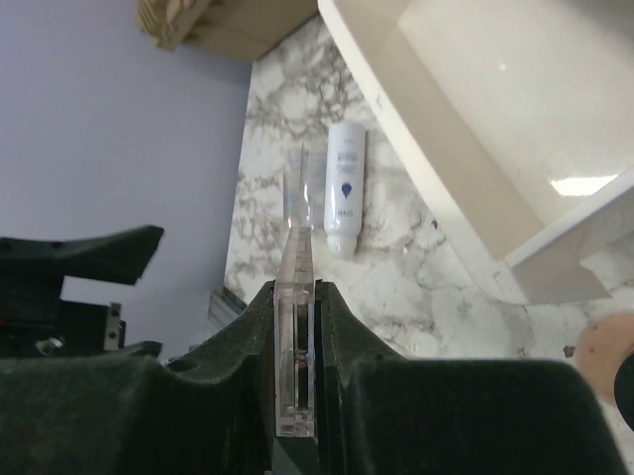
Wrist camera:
The photo places the point at <299, 362> at a depth of 0.118 metres.
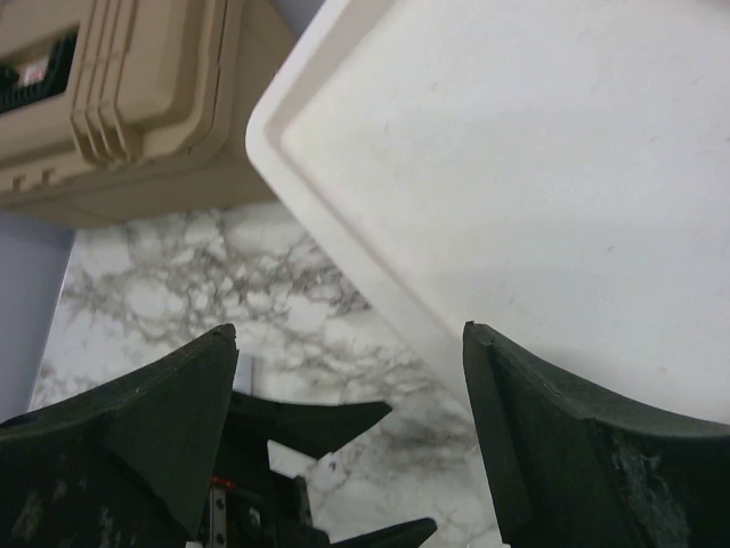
The photo places the point at <406, 19> at a depth of 0.234 metres.
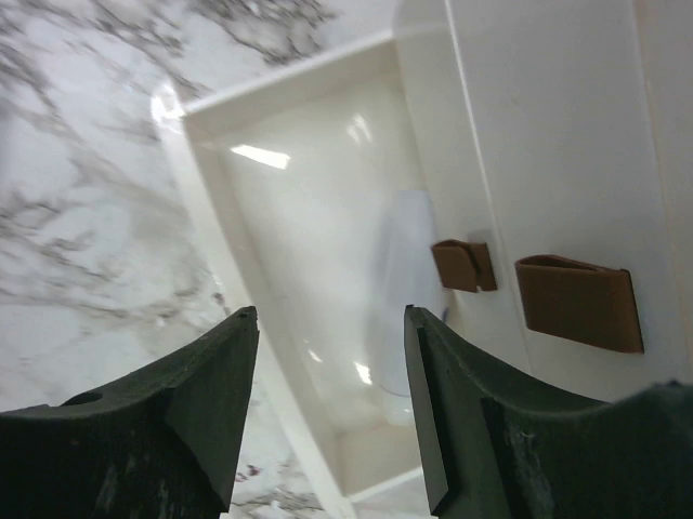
The photo places the point at <61, 224> at a depth of 0.285 metres.
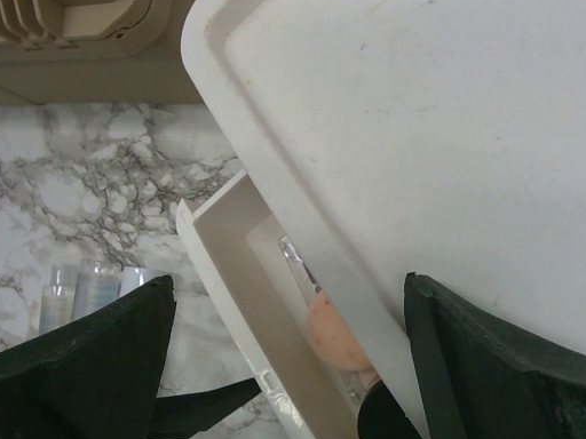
The photo places the point at <211, 204> at a depth of 0.295 metres.
